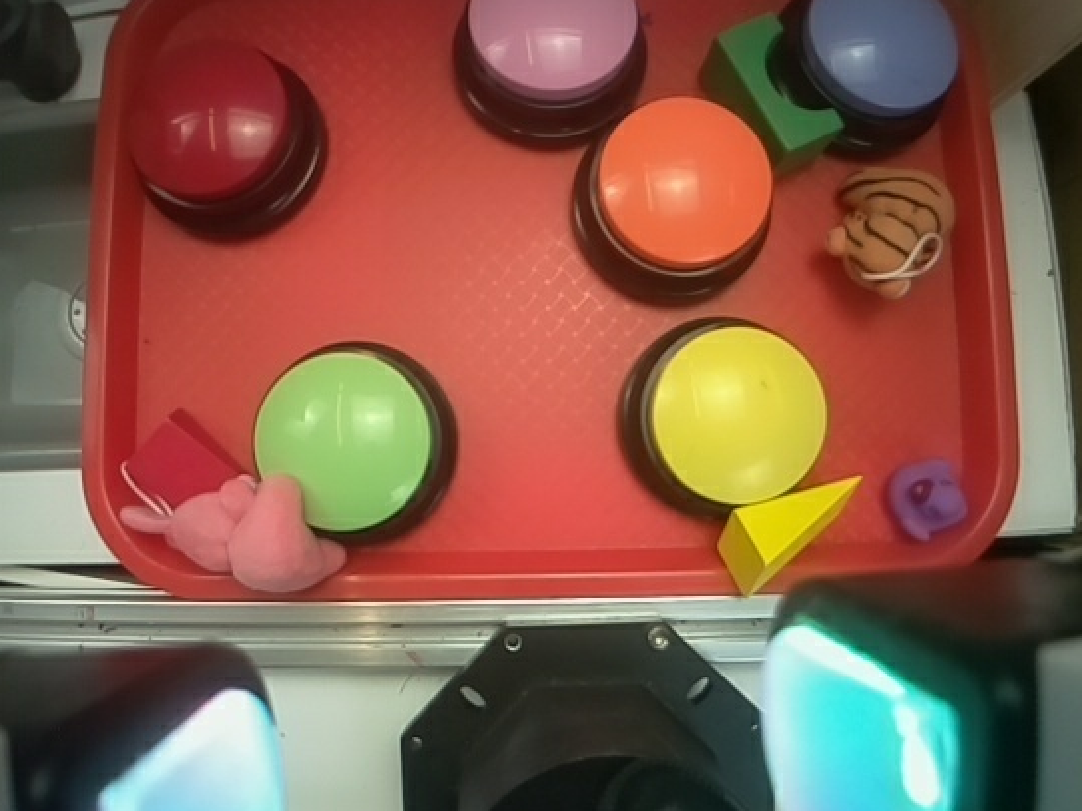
(1) The orange button less wide than 3.5 cm? (yes/no)
Solution: no
(2) How far is the orange button at pixel (682, 182) away from the red tray at pixel (521, 540) (cm)? No need to be exact.
Solution: About 17 cm, straight-line.
(3) Report the depth value at the red tray. [cm] No need to be exact.
Solution: Estimated at 30 cm.
